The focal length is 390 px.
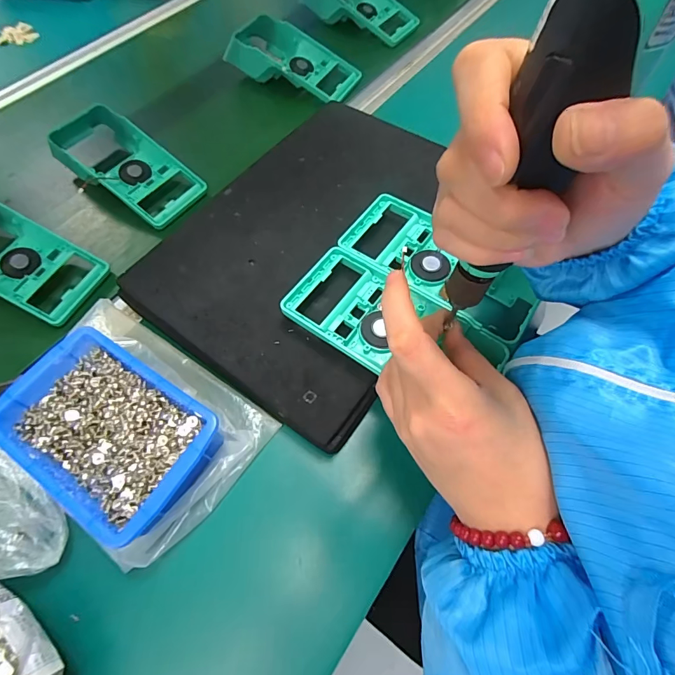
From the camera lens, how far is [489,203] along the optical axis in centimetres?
15.6

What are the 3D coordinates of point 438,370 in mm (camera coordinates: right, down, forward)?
(49, 16, 193)

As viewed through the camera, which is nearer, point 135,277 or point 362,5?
point 135,277

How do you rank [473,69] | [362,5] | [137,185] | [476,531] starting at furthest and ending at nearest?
[362,5]
[137,185]
[476,531]
[473,69]

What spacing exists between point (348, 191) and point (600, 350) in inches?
10.89

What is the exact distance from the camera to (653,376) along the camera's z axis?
0.22 metres

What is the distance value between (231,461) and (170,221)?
0.909ft

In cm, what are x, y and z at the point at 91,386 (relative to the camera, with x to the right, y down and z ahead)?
(-19.4, 3.8, 30.5)

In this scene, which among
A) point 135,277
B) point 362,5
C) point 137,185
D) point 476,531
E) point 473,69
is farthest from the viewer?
point 362,5

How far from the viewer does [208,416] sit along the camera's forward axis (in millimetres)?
274

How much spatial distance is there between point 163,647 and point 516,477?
26.5cm

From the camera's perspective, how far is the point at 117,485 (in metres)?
0.27

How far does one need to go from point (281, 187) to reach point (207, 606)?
14.90 inches

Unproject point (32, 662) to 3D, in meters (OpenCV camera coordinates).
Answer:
(-0.166, 0.177, 0.213)

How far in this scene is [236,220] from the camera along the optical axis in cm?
38.9

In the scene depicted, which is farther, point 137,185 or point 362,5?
point 362,5

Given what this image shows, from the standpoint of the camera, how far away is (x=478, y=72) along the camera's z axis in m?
0.14

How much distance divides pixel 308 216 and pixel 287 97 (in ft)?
0.87

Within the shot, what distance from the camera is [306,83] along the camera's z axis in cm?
52.2

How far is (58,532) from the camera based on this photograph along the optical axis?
0.879 feet

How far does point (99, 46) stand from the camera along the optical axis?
59.7cm

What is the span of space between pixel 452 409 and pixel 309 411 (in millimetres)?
132
